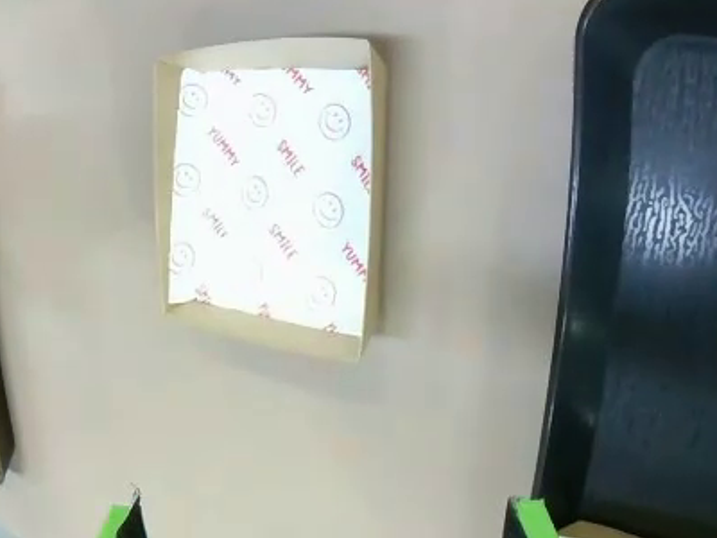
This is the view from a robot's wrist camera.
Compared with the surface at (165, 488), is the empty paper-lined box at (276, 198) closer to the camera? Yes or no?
Yes
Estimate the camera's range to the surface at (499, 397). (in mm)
290mm
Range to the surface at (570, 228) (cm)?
23.2cm
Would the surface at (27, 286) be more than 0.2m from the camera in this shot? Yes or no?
Yes
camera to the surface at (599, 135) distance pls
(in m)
0.232m
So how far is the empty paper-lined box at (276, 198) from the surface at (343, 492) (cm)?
16.5cm
